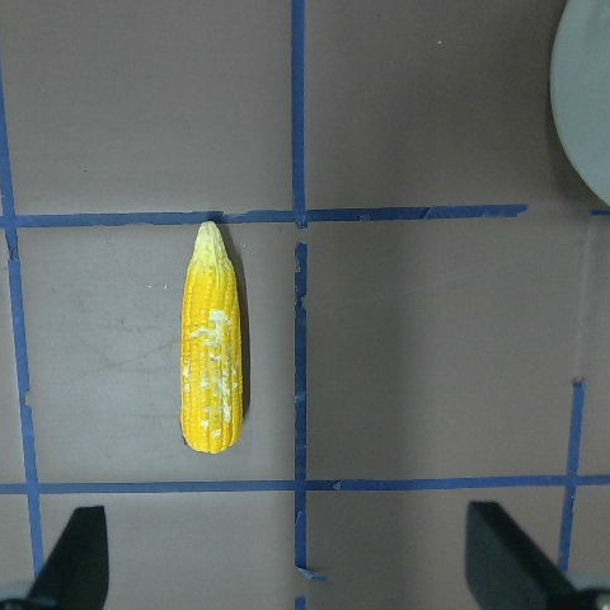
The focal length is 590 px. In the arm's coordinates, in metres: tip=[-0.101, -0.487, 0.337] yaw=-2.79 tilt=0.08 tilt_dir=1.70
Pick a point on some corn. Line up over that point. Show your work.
Corn: pixel (211, 318)
Going straight down, the gripper lands at: (257, 302)
Gap right in the picture ~ -0.036 m
Gap up in the picture ~ -0.004 m
Picture right, in the arm's axes = (cos(yaw), sin(yaw)) = (cos(-2.79), sin(-2.79)) = (-0.939, -0.344)
Picture up, in the arm's axes = (-sin(yaw), cos(yaw)) = (0.344, -0.939)
Move = gap right * picture right + gap up * picture up = -0.036 * (-0.939, -0.344) + (-0.004) * (0.344, -0.939) = (0.032, 0.016) m
Goal = tip + move = (-0.101, -0.487) + (0.032, 0.016) = (-0.069, -0.471) m
Length of the move = sqrt(0.032**2 + 0.016**2) = 0.036 m
Lined up already (within 0.02 m)? 0.036 >= 0.02, so no
